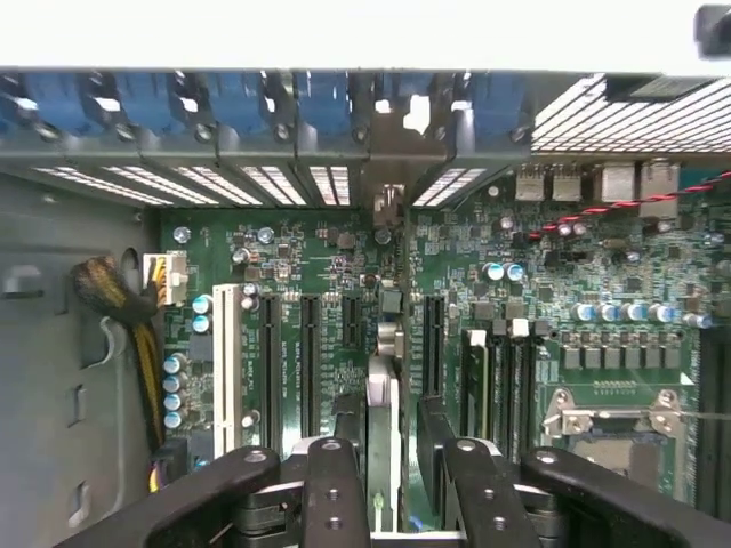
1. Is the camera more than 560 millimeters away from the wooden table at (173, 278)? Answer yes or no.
There isn't a wooden table in this view.
